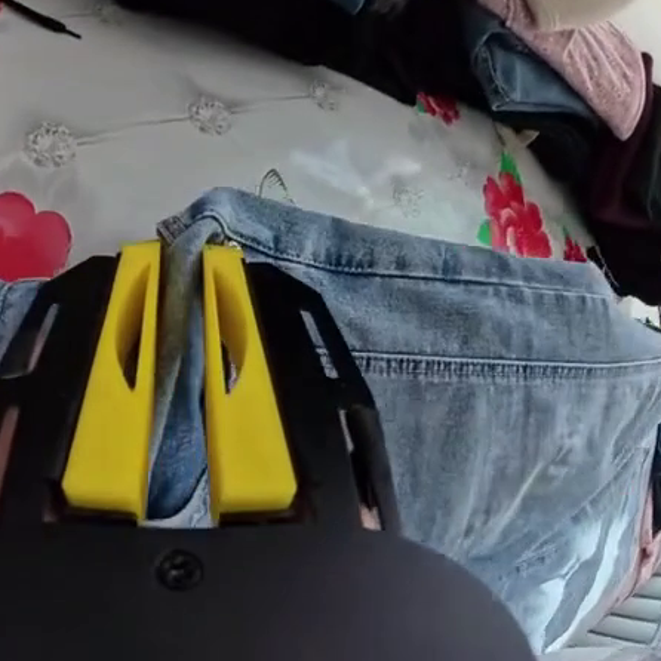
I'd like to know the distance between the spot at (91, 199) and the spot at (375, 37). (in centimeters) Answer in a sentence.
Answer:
The Euclidean distance from the spot at (91, 199) to the spot at (375, 37) measures 38.3 cm.
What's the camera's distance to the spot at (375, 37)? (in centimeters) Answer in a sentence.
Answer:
In this image, the depth of the spot at (375, 37) is roughly 42.6 cm.
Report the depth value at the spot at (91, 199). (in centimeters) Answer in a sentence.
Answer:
The distance from the camera to the spot at (91, 199) is 26.7 cm.
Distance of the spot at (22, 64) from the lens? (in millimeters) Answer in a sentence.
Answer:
The z-distance from the camera to the spot at (22, 64) is 232 mm.
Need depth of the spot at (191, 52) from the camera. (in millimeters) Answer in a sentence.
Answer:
From the lens, the spot at (191, 52) is about 330 mm away.
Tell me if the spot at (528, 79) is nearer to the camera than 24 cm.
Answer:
no
